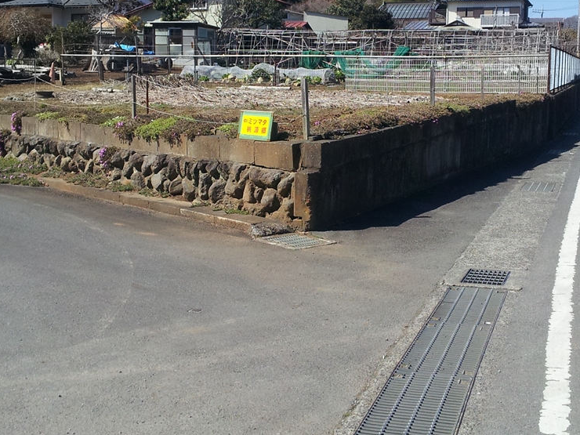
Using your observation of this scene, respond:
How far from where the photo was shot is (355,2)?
56.3 metres

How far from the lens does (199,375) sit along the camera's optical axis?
517 centimetres

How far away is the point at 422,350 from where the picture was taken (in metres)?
5.64

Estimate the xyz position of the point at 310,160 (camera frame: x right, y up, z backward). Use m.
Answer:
(0.25, 0.70, -9.17)

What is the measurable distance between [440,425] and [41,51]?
103 feet

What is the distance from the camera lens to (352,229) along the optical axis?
9.46 metres

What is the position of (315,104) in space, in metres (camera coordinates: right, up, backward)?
(0.55, 2.45, -16.21)

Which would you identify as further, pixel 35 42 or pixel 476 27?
pixel 476 27

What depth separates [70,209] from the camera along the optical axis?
10603 mm

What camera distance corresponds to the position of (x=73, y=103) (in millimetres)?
16115

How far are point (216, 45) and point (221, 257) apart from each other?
33.4 meters

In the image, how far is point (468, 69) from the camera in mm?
22564

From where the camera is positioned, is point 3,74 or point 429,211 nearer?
point 429,211

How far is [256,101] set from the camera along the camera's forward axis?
16932 millimetres

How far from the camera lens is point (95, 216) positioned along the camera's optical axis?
10147 millimetres

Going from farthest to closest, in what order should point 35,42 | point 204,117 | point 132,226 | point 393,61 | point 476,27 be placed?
1. point 476,27
2. point 35,42
3. point 393,61
4. point 204,117
5. point 132,226

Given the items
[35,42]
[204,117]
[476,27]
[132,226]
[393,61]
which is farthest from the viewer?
[476,27]

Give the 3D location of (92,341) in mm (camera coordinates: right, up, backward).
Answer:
(-1478, -921, -5774)

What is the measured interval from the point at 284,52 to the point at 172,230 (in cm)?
1876

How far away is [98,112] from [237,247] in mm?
5896

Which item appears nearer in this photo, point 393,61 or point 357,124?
point 357,124

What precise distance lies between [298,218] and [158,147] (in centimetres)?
296

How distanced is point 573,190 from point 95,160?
8039 mm
